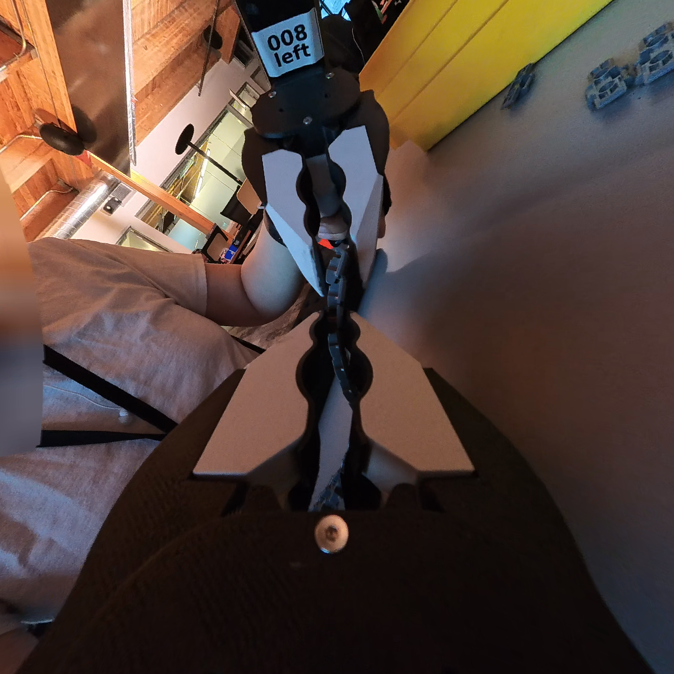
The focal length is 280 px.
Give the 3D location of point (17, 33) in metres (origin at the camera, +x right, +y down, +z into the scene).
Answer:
(-3.003, -2.858, 2.660)

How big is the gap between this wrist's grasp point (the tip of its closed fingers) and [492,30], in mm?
256

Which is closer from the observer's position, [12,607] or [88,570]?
[88,570]

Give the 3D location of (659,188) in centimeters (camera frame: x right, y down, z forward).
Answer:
(12.7, -5.8, 11.1)

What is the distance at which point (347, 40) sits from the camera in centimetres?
235.9

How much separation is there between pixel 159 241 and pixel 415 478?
598.0 cm

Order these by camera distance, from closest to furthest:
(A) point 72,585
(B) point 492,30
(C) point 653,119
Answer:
(C) point 653,119
(B) point 492,30
(A) point 72,585

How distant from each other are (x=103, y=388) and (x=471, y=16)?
44.6 cm

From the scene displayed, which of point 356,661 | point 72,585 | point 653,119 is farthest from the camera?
point 72,585

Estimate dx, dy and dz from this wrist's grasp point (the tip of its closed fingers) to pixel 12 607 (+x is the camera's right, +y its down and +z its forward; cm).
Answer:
(-25.8, 23.0, 7.3)

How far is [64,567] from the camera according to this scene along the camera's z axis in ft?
0.784

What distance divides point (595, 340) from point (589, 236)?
0.052 m

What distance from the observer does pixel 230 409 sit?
80mm

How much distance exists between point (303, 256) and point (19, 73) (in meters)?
5.051

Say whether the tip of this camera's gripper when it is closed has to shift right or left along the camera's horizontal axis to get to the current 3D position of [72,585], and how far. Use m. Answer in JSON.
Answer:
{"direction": "left", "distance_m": 0.225}

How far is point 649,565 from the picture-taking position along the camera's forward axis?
0.071 meters

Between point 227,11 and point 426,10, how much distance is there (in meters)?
7.448

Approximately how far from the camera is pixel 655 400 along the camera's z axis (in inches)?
3.33

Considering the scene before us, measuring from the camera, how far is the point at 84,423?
0.275 metres

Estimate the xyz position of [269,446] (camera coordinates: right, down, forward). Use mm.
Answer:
(-17, 27, 70)

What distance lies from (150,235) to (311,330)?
5.922 metres

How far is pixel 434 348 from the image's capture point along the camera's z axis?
16.6cm

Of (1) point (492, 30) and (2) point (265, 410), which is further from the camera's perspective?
(1) point (492, 30)

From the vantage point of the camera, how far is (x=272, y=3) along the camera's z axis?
151 millimetres

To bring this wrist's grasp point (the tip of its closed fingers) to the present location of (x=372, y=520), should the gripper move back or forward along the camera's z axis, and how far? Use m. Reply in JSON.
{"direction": "back", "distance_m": 0.101}

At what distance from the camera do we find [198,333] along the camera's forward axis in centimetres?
36.7

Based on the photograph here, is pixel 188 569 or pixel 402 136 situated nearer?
pixel 188 569
